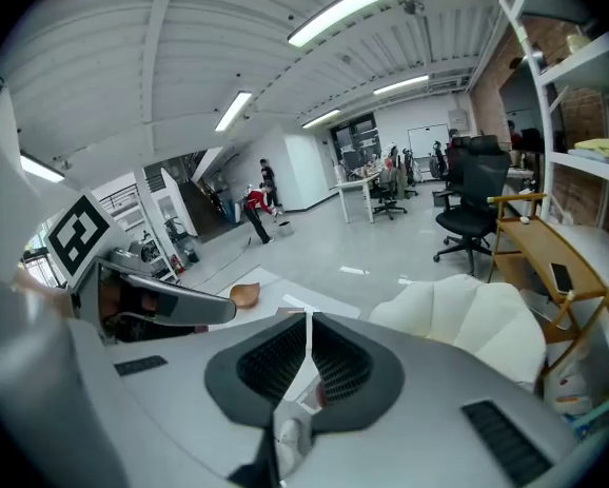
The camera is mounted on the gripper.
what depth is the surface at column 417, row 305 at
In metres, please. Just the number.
0.7

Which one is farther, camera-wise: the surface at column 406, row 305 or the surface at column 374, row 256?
surface at column 374, row 256

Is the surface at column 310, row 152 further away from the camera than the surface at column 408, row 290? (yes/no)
Yes.

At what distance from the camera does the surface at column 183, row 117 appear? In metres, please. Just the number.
2.0

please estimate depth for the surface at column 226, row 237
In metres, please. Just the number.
4.1

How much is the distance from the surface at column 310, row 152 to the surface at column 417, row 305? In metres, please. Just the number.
5.2

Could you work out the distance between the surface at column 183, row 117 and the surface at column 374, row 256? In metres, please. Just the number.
3.9

